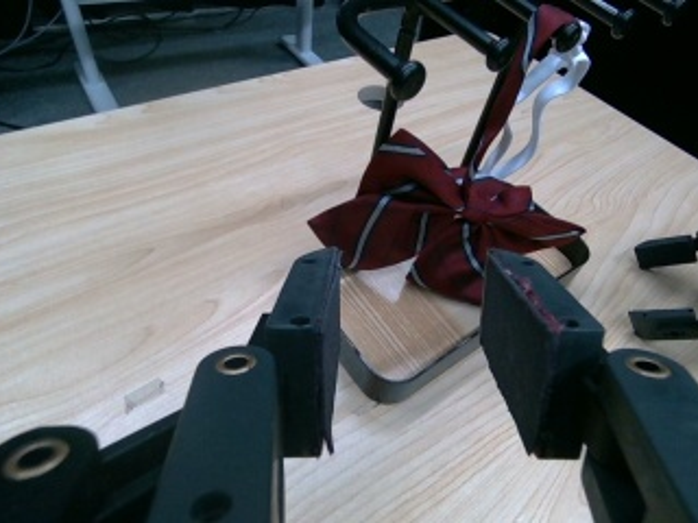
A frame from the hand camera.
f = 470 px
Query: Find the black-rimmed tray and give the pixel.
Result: <400, 382>
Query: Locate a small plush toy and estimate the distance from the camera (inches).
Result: This image doesn't seem to have a small plush toy in it.
